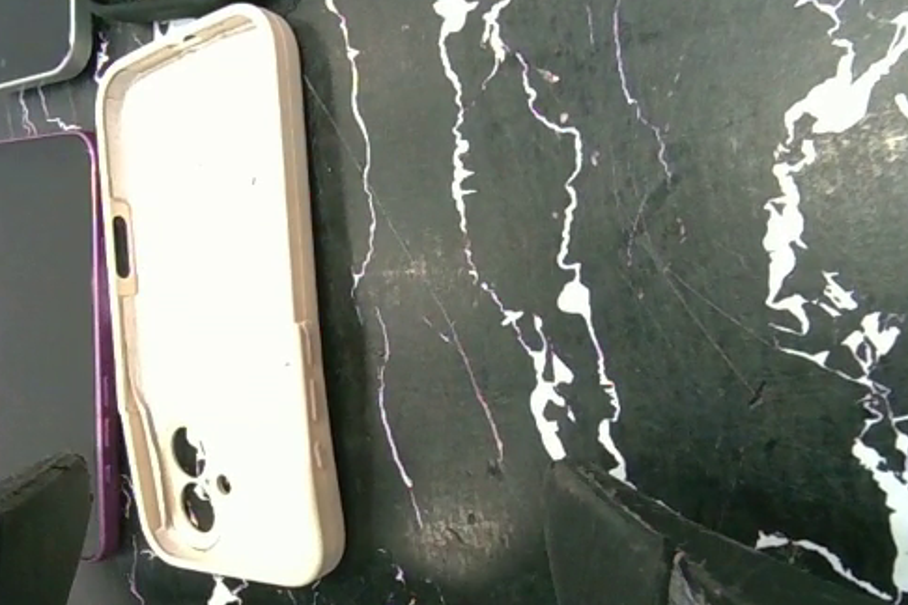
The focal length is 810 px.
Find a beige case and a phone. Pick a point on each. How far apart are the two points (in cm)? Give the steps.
Beige case: at (202, 96), depth: about 22.8 cm
Phone: at (53, 363), depth: about 29.6 cm
Difference across the image: about 10.0 cm
Depth difference = 29.6 - 22.8 = 6.8 cm
Distance = sqrt(difference across the image^2 + depth difference^2) = sqrt(10.0^2 + 6.8^2) = 12.1 cm
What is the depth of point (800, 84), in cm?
13.6
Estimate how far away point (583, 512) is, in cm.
12.5
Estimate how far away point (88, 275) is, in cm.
27.3
